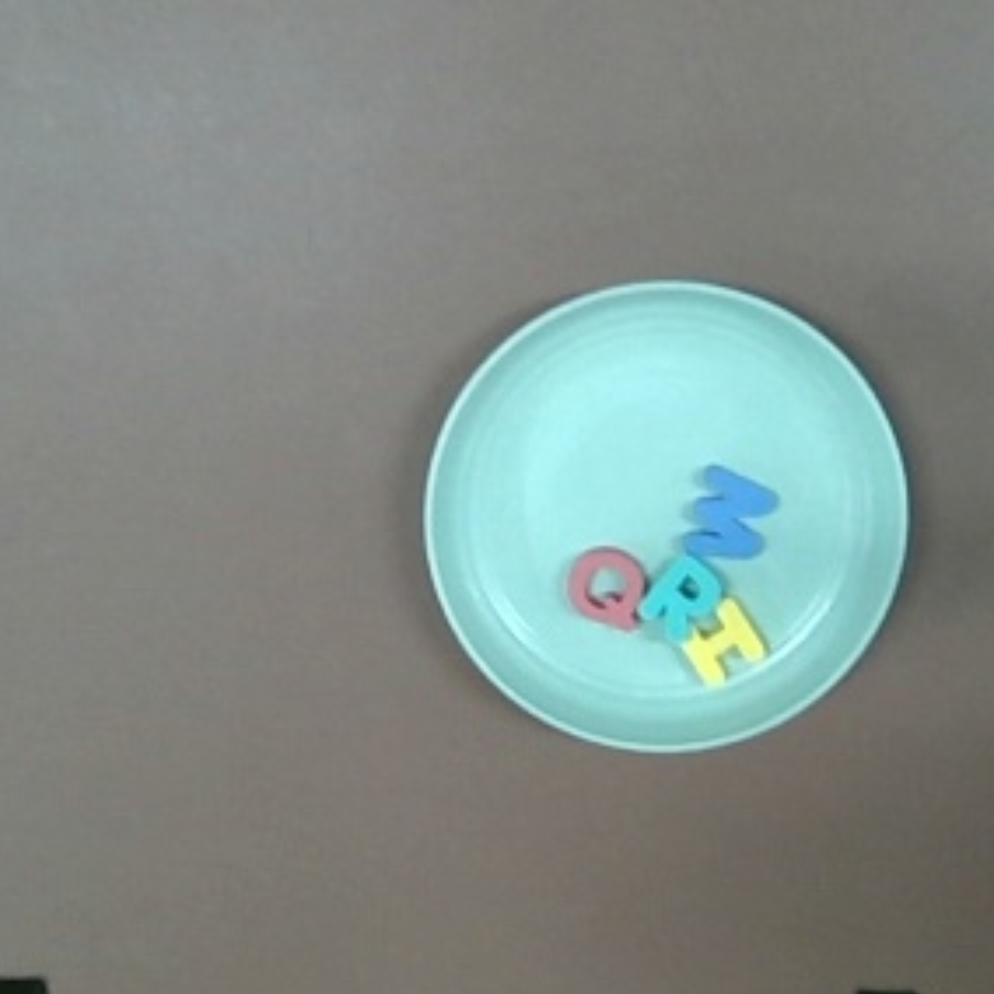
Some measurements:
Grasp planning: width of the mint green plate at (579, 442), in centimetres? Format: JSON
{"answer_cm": 20.0}
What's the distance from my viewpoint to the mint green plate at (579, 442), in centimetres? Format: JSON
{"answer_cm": 57.9}
